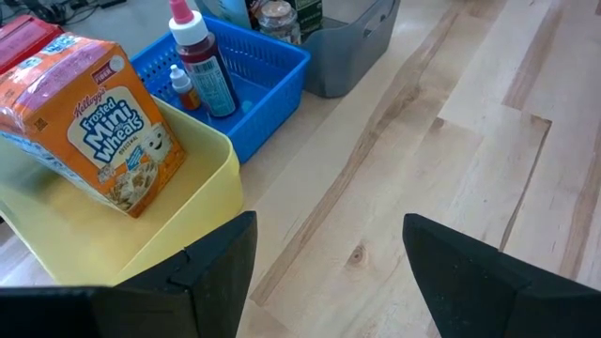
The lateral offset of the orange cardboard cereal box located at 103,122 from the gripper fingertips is 14.1 cm to the left.
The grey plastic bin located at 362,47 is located 22.3 cm from the end effector's fingertips.
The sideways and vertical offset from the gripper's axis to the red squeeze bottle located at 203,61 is 9.5 cm to the left and 5.5 cm up.
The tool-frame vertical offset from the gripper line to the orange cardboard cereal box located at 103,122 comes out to 1.8 cm up.
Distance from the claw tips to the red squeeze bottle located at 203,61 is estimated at 20.5 cm.
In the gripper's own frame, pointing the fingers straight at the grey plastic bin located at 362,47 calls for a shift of 4.4 cm to the right and 6.8 cm up.
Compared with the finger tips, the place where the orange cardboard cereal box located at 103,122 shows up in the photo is higher.
